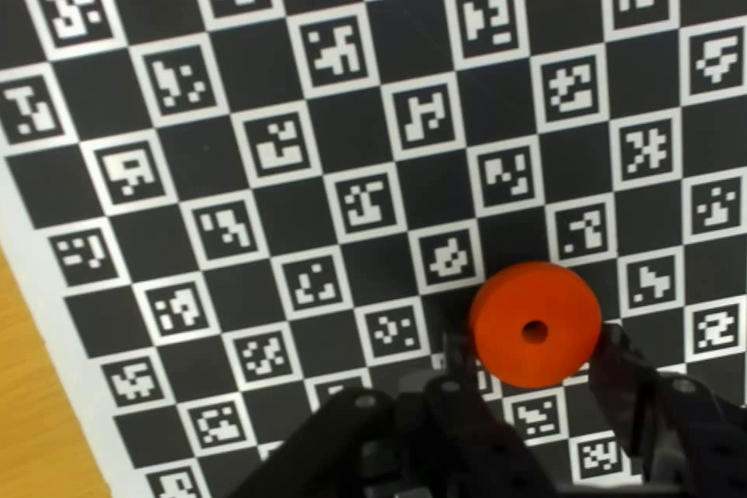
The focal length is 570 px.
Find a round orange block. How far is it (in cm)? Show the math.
Position in the image: (537, 308)
Endpoints: (516, 265), (556, 383)
Span in the image = sqrt((556 - 516)^2 + (383 - 265)^2) = 125 px
Real span: about 3.7 cm
Distance from the camera = focal length * real span / span in the image = 570 * 3.7 / 125 = 16.9 cm
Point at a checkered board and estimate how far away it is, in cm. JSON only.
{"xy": [268, 167], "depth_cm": 15.4}
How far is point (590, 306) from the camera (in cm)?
15.7
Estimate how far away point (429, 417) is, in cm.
11.8
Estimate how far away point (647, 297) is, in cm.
17.4
